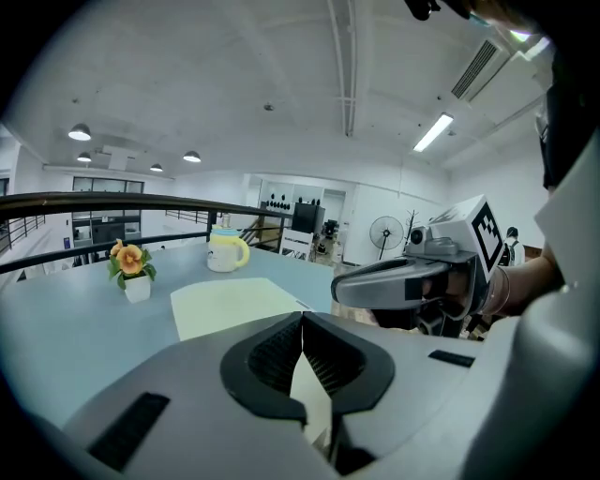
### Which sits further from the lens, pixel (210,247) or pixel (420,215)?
Pixel (420,215).

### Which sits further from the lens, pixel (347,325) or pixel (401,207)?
Pixel (401,207).

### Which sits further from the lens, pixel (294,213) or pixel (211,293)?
Pixel (294,213).

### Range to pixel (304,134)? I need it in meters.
Around 3.39 metres.

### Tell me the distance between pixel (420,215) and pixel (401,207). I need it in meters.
Around 0.57 metres.

